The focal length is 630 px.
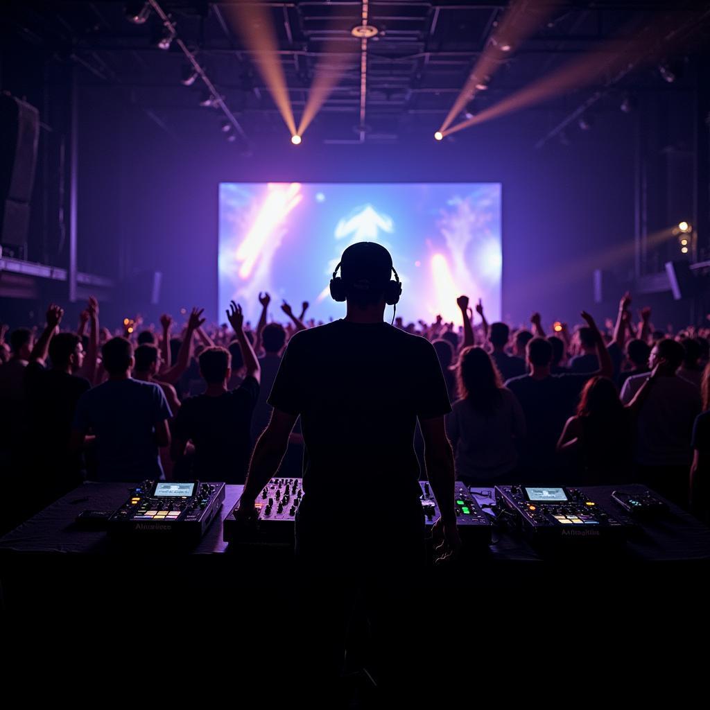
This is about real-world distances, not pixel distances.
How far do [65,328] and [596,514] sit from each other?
501 inches

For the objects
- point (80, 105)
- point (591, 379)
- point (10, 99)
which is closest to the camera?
point (591, 379)

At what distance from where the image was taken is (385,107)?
15008 millimetres

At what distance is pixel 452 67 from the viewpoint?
13.0m

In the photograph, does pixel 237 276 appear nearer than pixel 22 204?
No

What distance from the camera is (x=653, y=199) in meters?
14.7

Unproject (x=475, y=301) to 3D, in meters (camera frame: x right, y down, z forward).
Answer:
(3.11, -1.36, 16.08)

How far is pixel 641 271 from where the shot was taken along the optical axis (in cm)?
1465

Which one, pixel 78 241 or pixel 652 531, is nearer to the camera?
pixel 652 531

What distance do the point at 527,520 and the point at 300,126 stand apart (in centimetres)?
1543

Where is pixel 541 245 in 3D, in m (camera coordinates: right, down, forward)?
(5.16, -3.04, 17.28)

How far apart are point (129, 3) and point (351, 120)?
9.45m

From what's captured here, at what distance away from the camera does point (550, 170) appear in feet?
56.8

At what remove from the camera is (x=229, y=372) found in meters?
3.13

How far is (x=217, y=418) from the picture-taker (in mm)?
3018

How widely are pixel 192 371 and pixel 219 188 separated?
12533 millimetres

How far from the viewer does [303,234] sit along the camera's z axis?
16422 mm

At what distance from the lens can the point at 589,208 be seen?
17.1m

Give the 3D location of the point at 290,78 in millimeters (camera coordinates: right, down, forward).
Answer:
(-1409, -6069, 13734)

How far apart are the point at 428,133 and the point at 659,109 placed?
5678 mm

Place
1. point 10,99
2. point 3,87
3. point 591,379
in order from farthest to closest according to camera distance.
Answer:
1. point 3,87
2. point 10,99
3. point 591,379

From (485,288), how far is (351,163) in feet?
16.6

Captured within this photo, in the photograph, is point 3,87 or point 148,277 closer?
point 3,87
